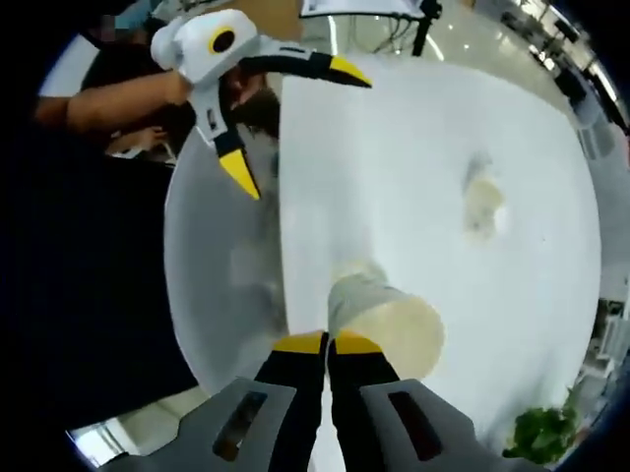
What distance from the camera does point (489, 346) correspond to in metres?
0.290

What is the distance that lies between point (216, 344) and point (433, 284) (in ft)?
1.189

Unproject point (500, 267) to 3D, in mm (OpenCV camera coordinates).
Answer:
(346, 58, 302)

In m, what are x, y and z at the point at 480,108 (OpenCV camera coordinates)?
(0.381, -0.320, 0.327)

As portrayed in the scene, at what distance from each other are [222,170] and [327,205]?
0.178 metres

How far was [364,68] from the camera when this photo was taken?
1.186 feet

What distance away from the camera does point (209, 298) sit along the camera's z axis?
26.2 cm

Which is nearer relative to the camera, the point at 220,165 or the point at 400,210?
the point at 220,165

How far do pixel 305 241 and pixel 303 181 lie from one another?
0.104 m

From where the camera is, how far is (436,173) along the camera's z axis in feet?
1.079

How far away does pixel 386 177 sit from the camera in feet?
1.106

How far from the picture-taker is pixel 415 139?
337mm

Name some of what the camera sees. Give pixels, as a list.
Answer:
- held cup (385, 323)
- standing cup (354, 271)

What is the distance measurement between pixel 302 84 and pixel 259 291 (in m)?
0.445

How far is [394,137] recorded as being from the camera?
0.341 meters

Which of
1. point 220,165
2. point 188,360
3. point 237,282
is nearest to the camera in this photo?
point 188,360

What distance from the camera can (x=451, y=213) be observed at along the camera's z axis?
0.321 meters

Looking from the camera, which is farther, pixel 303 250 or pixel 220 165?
pixel 303 250
